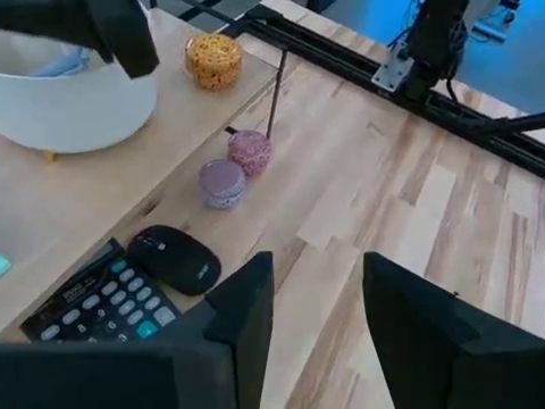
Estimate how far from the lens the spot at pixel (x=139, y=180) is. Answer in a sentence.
The spot at pixel (x=139, y=180) is at a depth of 33.3 cm.
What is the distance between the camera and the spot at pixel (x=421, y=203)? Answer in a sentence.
The depth of the spot at pixel (x=421, y=203) is 58.4 cm.
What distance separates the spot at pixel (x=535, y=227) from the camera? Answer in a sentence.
The image puts the spot at pixel (x=535, y=227) at a depth of 60.0 cm.
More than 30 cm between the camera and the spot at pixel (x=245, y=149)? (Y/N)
Y
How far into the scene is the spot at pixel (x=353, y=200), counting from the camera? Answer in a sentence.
From the lens, the spot at pixel (x=353, y=200) is about 56.4 cm away.
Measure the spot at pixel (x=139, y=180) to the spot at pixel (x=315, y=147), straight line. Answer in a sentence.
The actual distance between the spot at pixel (x=139, y=180) and the spot at pixel (x=315, y=147) is close to 35.4 cm.
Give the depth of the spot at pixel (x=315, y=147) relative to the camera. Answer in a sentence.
The range from the camera to the spot at pixel (x=315, y=147) is 62.1 cm.
